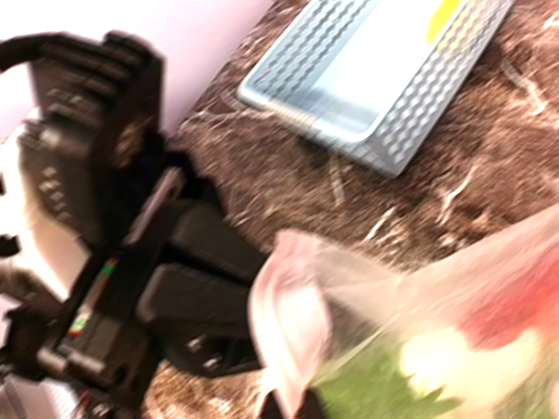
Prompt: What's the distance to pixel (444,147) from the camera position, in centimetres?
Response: approx. 41.1 centimetres

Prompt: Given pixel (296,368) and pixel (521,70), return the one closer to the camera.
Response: pixel (296,368)

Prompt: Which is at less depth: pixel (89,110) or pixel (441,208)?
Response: pixel (89,110)

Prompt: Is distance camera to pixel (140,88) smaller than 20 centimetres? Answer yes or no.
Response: yes

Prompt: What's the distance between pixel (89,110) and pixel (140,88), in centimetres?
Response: approx. 1.6 centimetres

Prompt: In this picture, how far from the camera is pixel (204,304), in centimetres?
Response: approx. 13.8 centimetres

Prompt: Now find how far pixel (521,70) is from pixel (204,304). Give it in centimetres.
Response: approx. 41.0 centimetres

